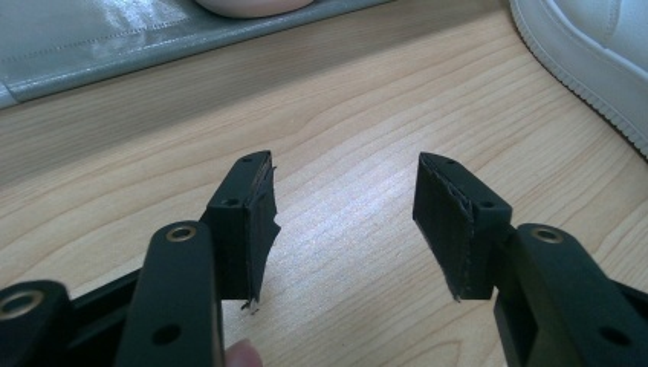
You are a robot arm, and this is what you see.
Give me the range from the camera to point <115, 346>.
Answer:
64 mm
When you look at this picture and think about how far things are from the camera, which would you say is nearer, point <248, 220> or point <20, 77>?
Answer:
Point <248, 220>
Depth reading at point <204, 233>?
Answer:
74 mm
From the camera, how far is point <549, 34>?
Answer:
236 mm
